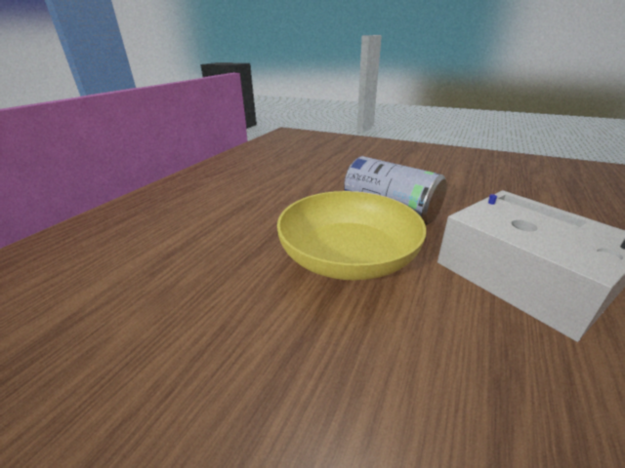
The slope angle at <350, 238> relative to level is 0 deg.
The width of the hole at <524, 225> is 0.9in.
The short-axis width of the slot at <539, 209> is 0.7in.
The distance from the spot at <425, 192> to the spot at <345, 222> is 4.0in.
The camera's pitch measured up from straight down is 58 deg.
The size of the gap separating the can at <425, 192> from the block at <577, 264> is 1.9in.
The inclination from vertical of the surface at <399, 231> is 48 deg.
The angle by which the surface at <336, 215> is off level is 39 deg.
